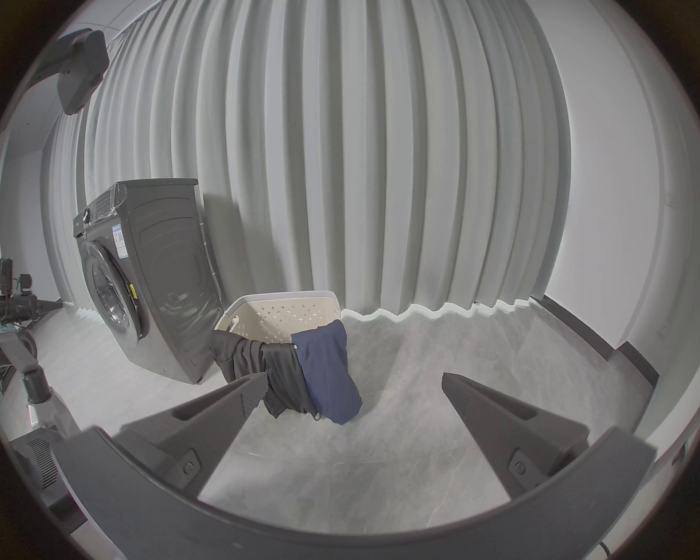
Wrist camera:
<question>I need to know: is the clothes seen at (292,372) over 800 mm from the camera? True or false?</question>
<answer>False.</answer>
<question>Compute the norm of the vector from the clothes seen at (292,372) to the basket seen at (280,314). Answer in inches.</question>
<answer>11.6 in.</answer>
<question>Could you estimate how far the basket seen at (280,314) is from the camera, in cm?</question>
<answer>71.6 cm.</answer>
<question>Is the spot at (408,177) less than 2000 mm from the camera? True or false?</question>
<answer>True.</answer>
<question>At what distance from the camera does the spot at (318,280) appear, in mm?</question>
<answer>1026 mm.</answer>
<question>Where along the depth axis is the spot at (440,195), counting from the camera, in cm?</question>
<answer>85.7 cm.</answer>
